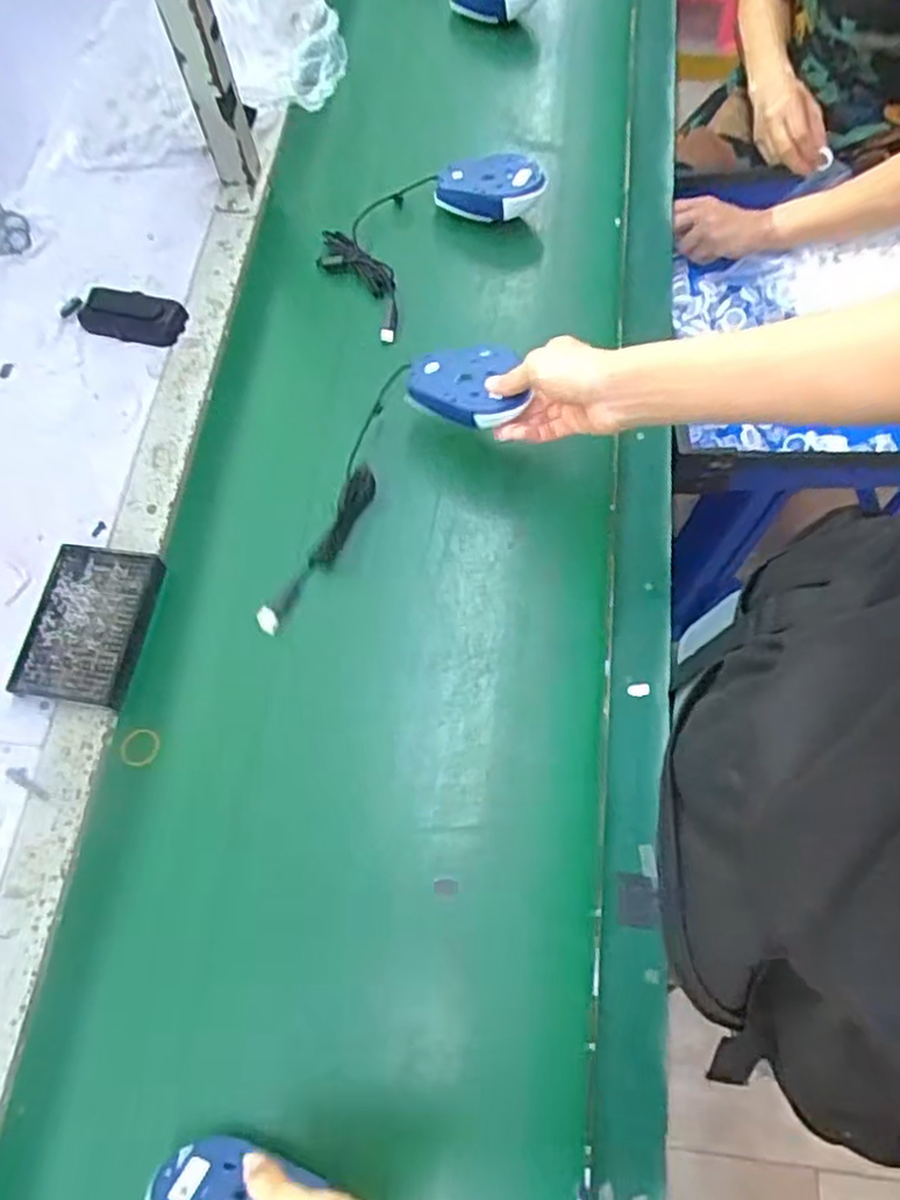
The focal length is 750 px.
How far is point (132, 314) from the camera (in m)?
0.766
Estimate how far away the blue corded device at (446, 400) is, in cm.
64.9
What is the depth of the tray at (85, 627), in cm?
64.5
